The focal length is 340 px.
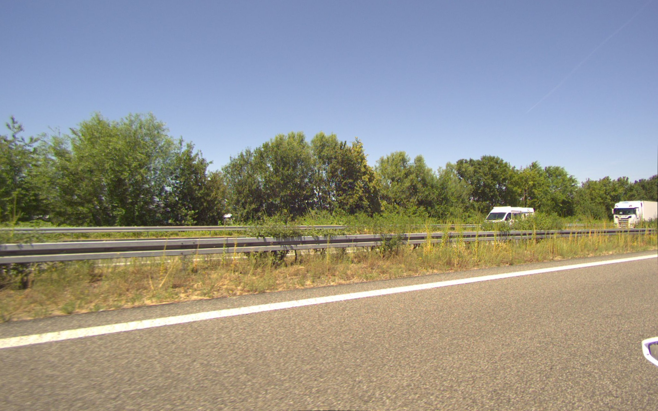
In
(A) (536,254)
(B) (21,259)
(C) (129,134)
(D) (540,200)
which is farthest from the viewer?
(D) (540,200)

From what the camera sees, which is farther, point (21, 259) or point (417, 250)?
point (417, 250)

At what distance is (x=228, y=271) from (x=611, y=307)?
668 cm

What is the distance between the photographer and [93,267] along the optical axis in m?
6.35

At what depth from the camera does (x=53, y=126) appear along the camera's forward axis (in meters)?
23.0

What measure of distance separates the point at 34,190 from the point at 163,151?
28.2 feet

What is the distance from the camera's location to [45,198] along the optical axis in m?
25.5

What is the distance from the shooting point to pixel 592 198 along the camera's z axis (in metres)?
66.1

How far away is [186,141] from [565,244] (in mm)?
25740

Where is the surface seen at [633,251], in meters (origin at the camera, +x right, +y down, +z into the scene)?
(11.07, 1.55, 12.38)

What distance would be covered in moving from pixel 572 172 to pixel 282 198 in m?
54.9

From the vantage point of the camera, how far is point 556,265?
9.08 m

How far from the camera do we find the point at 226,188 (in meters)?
28.4

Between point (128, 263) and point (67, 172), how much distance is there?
23738 millimetres

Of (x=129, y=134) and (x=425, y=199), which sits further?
(x=425, y=199)

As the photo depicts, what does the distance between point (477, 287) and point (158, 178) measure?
82.5 ft

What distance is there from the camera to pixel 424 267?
8357mm

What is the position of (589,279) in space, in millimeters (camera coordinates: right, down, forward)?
(5595, 1497, 7309)

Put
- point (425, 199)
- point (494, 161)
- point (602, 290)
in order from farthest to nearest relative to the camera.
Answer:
point (494, 161) → point (425, 199) → point (602, 290)

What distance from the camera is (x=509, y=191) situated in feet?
167

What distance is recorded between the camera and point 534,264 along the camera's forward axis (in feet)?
29.8

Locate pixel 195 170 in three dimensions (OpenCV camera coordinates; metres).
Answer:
(-11.04, -2.95, 27.48)
